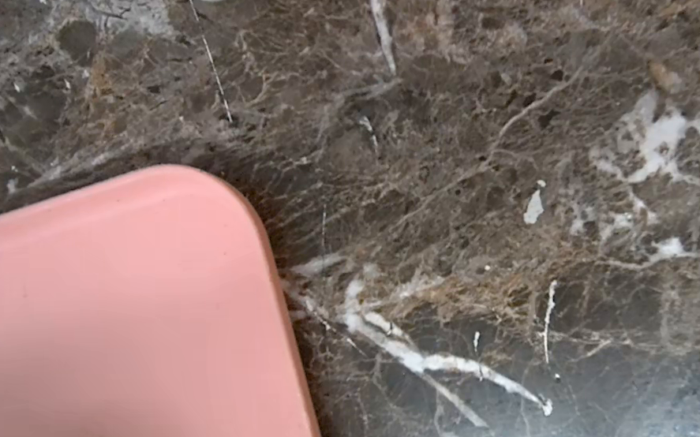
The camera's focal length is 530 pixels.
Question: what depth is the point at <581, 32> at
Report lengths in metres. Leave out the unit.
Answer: 0.170

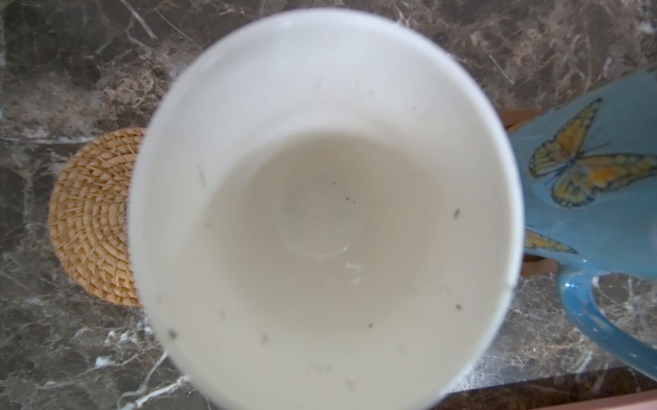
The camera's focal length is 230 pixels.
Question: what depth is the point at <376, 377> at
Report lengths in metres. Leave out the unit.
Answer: 0.066

